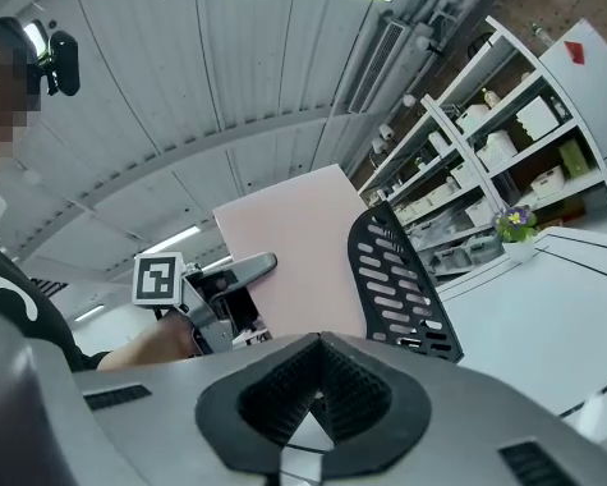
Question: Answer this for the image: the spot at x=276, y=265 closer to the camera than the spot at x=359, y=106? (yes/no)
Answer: yes

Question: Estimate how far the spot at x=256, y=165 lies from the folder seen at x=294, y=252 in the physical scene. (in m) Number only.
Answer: 3.16

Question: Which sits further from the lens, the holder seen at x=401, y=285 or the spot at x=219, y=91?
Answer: spot at x=219, y=91

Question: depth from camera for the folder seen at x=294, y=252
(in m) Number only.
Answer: 0.29

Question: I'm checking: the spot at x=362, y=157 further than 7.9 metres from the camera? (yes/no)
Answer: no

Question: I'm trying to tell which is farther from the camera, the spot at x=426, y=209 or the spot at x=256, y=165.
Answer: spot at x=256, y=165

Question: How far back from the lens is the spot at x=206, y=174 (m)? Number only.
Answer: 2.65

